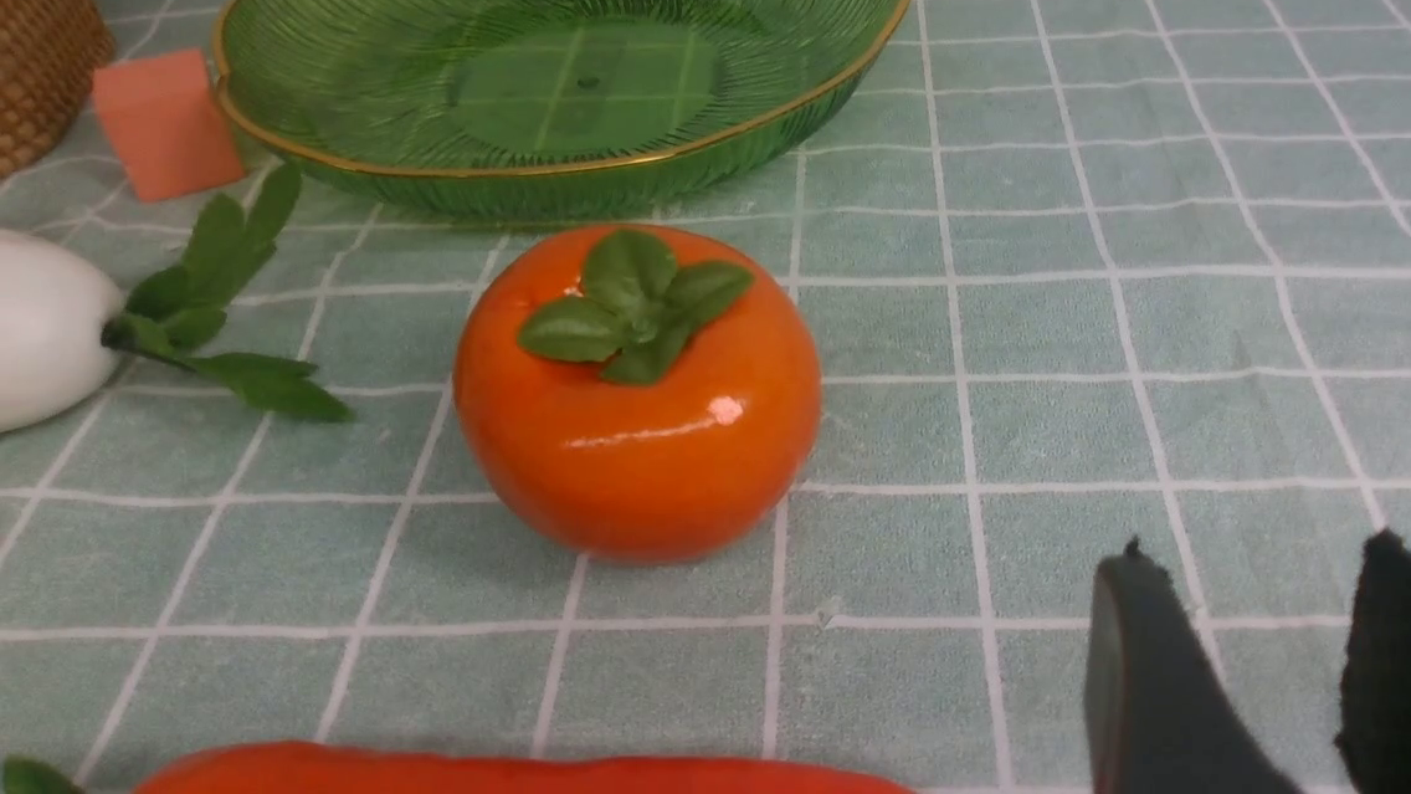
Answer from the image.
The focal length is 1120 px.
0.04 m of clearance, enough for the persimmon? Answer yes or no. No
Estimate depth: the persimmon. About 0.241 m.
